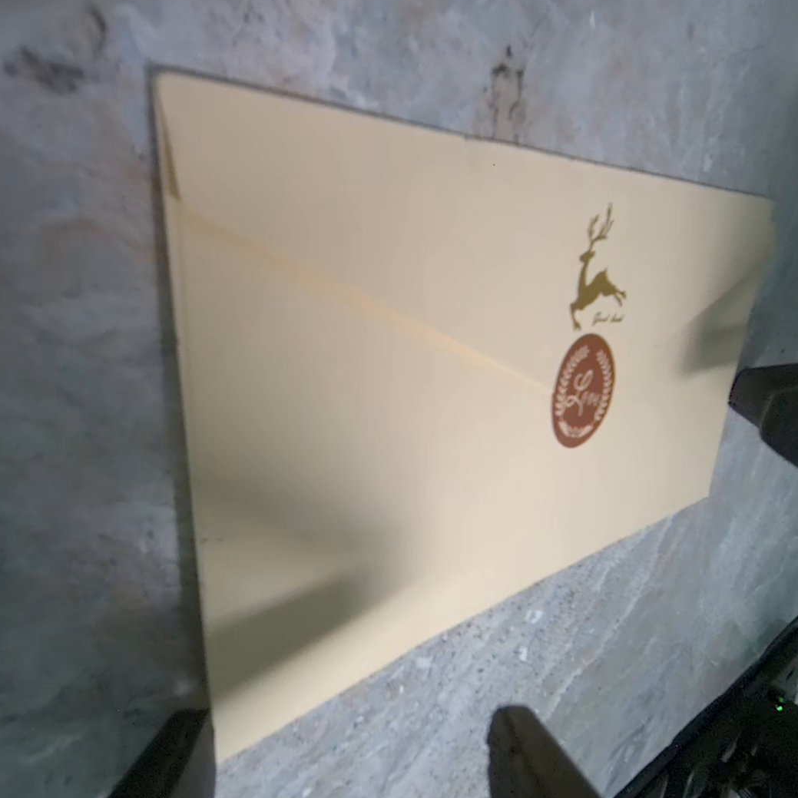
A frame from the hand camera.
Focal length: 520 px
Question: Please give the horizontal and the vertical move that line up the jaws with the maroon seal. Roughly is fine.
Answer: 3 inches right and 1 inch up to line up with the maroon seal.

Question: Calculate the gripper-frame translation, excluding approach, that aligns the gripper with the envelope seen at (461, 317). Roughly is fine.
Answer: It needs 1 inch right and 2 inches up.

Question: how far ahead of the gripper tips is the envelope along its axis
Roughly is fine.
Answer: Estimated 2 inches.

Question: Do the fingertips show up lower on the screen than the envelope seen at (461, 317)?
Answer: Yes.

